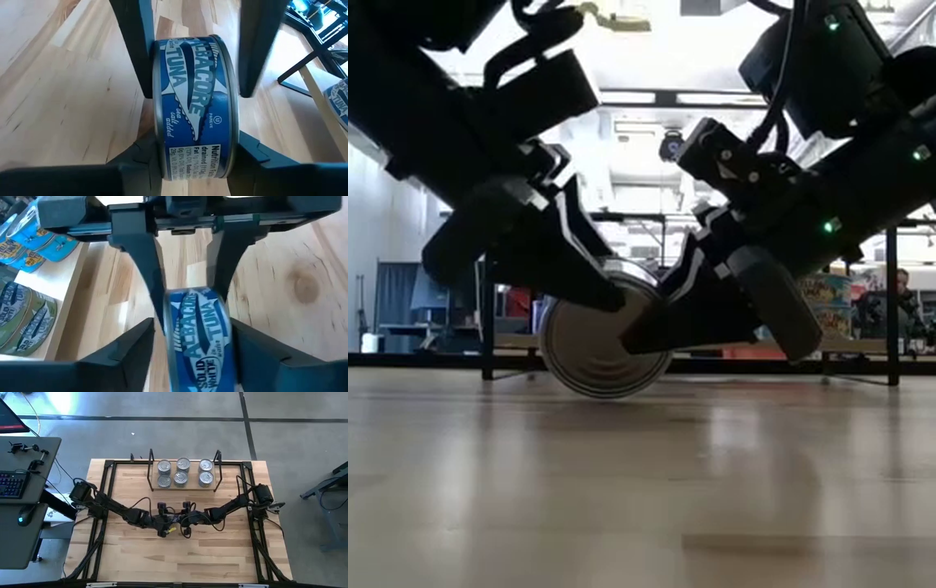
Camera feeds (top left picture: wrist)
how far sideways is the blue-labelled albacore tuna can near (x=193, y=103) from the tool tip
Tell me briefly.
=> Just about 4 millimetres to the left.
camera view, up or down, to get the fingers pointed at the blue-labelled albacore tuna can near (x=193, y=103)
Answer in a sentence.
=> It's up.
